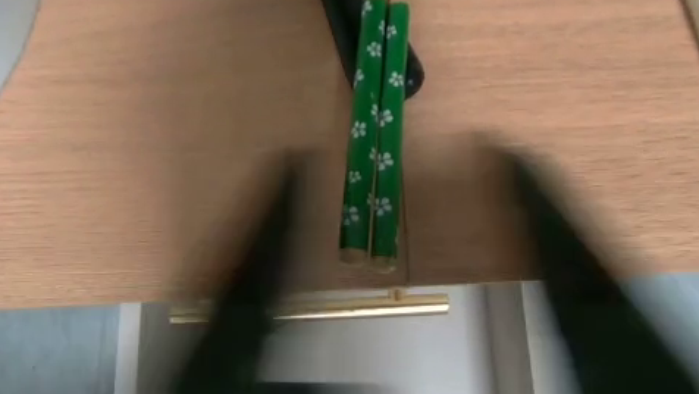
camera-to-surface at <203, 262> distance (cm):
16
camera-to-surface at <683, 97> distance (cm):
15
the surface at <517, 133> observed depth (cm):
16
camera depth of the surface at <577, 150> (cm):
15
depth reading for the surface at <504, 44> (cm):
16
measured distance the surface at <583, 5> to the surface at <504, 44> (cm):
3
